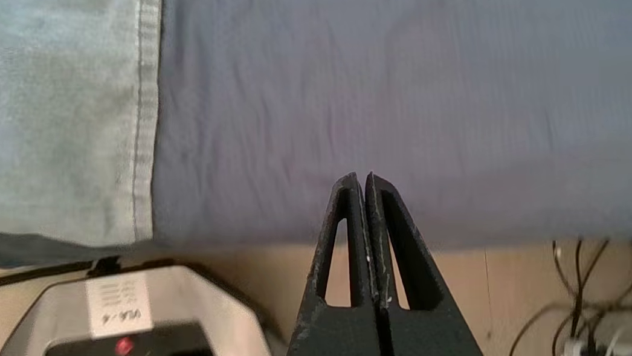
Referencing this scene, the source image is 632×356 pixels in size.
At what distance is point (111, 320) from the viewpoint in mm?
758

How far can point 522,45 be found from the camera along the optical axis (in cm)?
37.4

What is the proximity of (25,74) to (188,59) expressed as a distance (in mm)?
126

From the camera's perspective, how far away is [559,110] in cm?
37.1

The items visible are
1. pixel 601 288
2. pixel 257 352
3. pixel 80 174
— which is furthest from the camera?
pixel 601 288

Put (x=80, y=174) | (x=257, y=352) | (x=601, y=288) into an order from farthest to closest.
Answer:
(x=601, y=288), (x=257, y=352), (x=80, y=174)

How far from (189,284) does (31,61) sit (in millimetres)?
547

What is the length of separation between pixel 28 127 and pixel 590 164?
50.6 cm

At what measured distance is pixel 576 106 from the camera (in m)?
0.372

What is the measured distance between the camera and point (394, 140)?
0.363m

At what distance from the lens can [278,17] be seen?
36.6cm

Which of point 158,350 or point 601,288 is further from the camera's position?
point 601,288

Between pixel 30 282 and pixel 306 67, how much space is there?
3.466 feet

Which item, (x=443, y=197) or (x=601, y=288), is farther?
(x=601, y=288)

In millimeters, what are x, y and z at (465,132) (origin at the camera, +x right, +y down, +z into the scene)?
(142, -43, 366)

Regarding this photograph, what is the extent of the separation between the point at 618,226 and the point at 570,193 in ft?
0.241

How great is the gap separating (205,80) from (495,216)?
12.16 inches

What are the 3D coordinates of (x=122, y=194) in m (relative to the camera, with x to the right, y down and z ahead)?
(-0.171, 0.015, 0.349)

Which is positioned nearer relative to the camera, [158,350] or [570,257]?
[158,350]

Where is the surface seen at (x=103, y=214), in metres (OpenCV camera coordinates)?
(-0.188, 0.032, 0.348)

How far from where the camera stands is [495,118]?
0.368 metres

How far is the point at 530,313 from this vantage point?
1027mm

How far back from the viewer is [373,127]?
36.3cm
